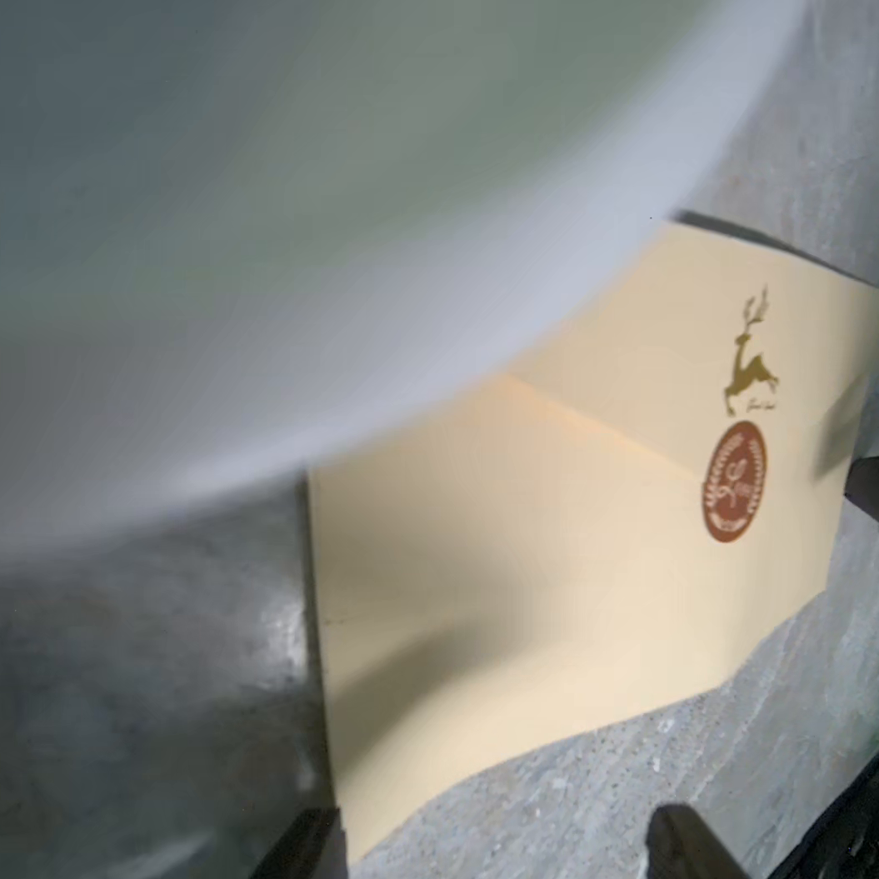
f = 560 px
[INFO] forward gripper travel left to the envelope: 4.6 cm
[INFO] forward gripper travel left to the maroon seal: 8.7 cm
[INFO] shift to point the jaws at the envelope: 1.6 cm right, 2.3 cm up
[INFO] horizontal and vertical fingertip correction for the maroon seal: 6.9 cm right, 1.9 cm up
